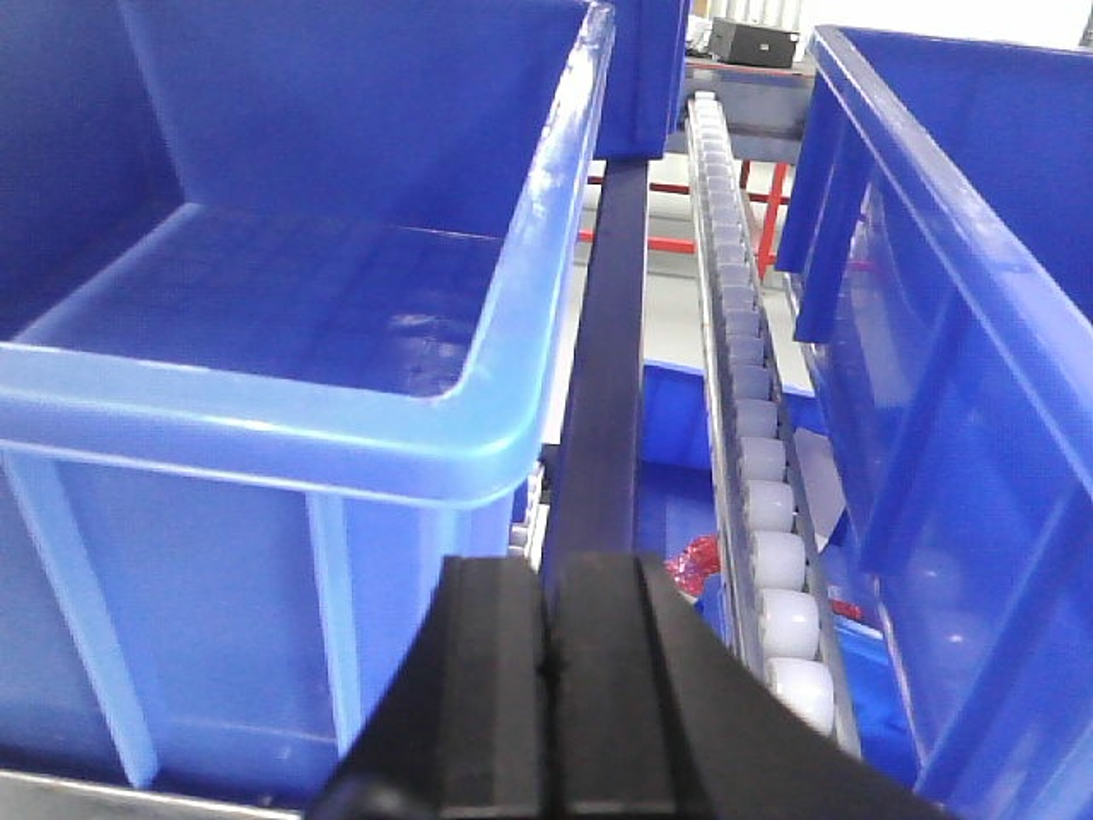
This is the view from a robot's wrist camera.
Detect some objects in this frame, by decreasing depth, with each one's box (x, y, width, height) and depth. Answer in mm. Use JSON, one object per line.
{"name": "blue plastic bin", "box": [596, 0, 94, 159], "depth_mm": 675}
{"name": "blue plastic bin", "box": [0, 0, 613, 805], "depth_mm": 549}
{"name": "blue plastic bin", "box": [779, 27, 314, 793], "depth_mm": 288}

